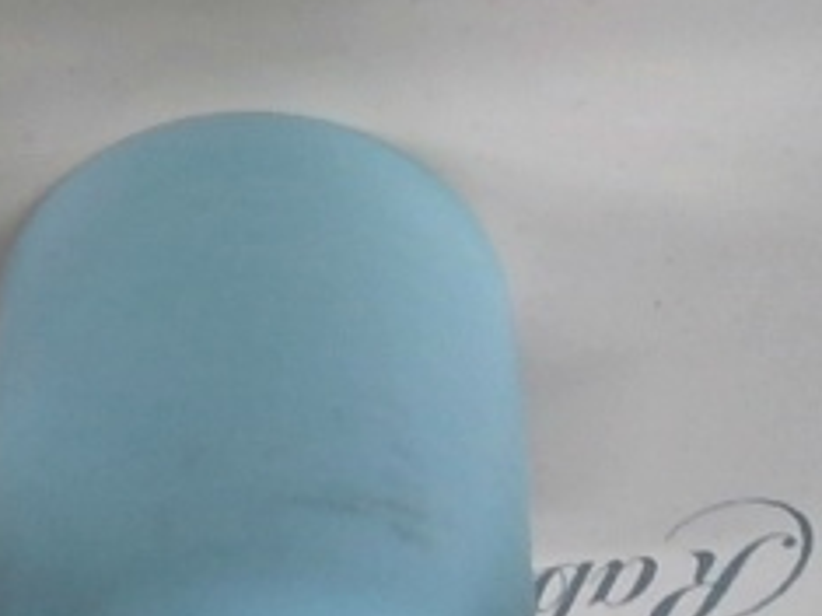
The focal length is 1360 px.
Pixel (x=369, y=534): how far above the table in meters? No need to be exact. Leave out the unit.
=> 0.07
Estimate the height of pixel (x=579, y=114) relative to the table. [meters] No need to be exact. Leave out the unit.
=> 0.00
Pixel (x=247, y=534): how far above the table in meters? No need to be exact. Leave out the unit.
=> 0.07
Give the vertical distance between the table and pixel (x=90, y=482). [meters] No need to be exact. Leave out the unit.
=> 0.06
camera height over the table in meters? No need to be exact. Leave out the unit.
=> 0.17
